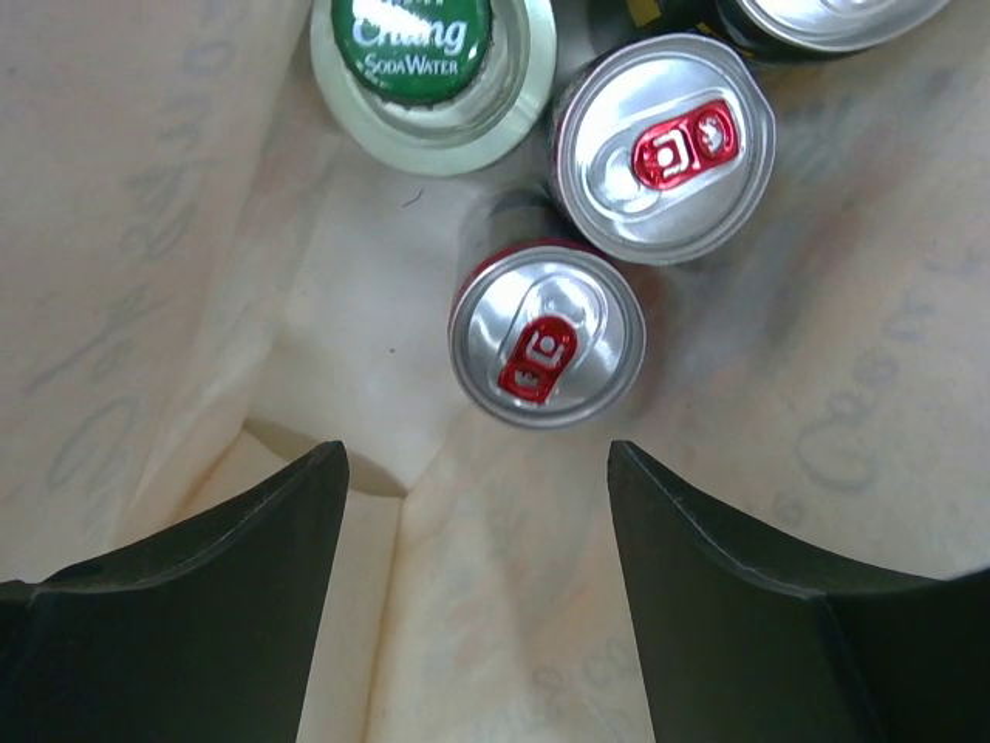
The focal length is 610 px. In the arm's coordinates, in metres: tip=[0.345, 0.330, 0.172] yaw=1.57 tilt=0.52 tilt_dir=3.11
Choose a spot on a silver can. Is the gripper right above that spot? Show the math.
Silver can: at (665, 130)
Going straight down, the gripper lands at: (475, 418)
Error right in the picture ≈ 0.046 m
Error up in the picture ≈ 0.074 m
Picture right, in the arm's axes = (cos(yaw), sin(yaw)) = (cos(1.57), sin(1.57)) = (0.001, 1.000)
Picture up, in the arm's axes = (-sin(yaw), cos(yaw)) = (-1.000, 0.001)
Move = error right · picture right + error up · picture up = 0.046 · (0.001, 1.000) + 0.074 · (-1.000, 0.001) = (-0.074, 0.046) m
Target = tip + move = (0.345, 0.330) + (-0.074, 0.046) = (0.271, 0.376) m
Length of the move = √((-0.074)² + 0.046²) = 0.087 m
Lined up (within 0.02 m)? 0.087 ≥ 0.02, so no
